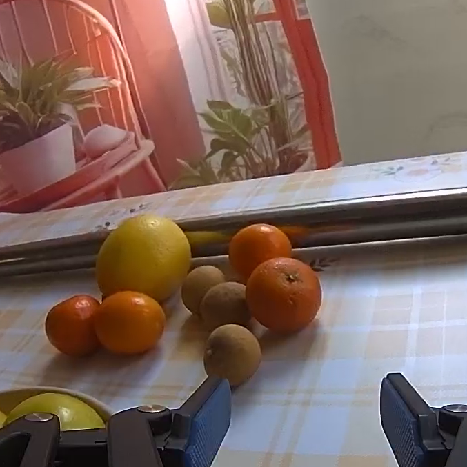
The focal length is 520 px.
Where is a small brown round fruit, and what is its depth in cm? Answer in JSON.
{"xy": [234, 353], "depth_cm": 22.5}
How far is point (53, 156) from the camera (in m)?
0.775
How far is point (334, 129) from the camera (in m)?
1.261
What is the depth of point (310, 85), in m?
1.168
